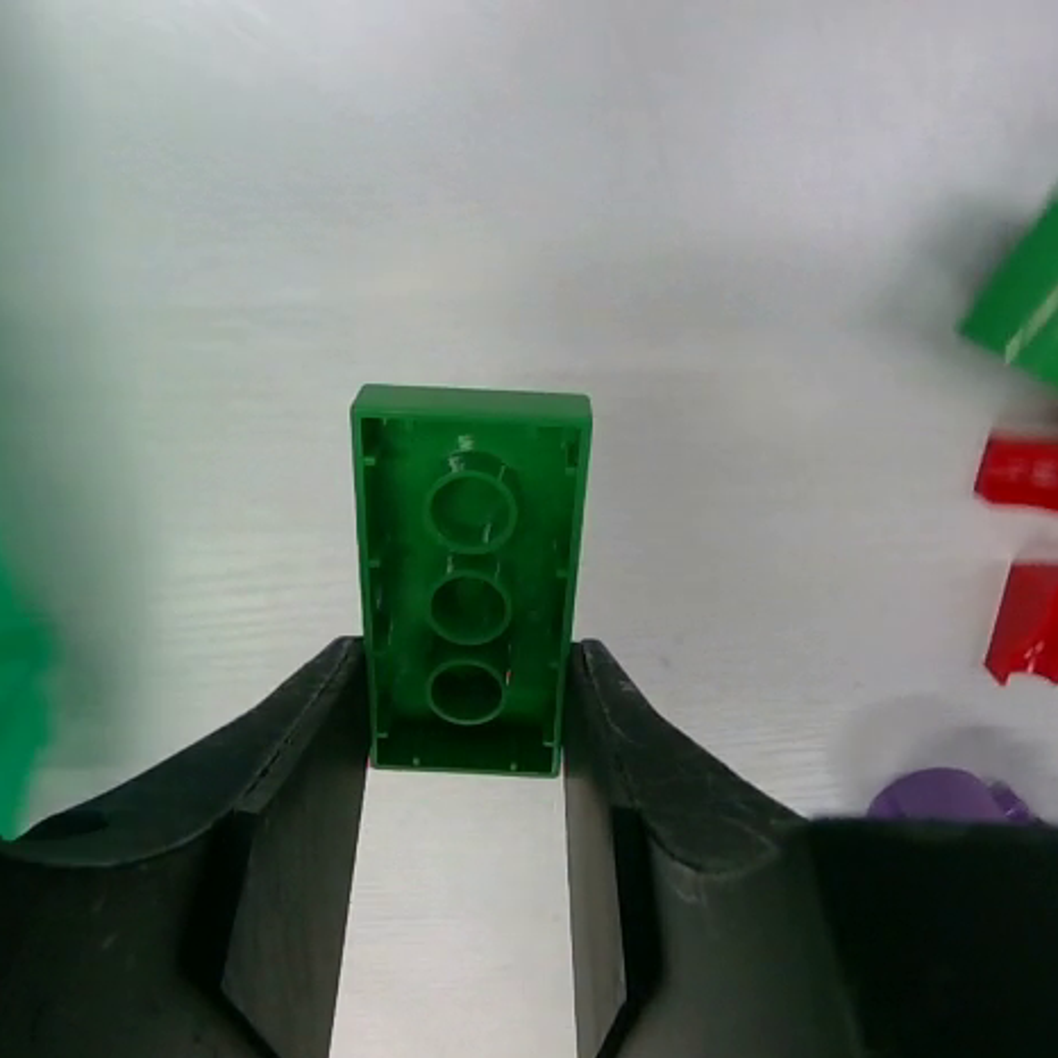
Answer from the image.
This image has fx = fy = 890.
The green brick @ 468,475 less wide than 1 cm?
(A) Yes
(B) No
B

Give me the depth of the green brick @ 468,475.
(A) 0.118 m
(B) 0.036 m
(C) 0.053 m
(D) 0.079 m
A

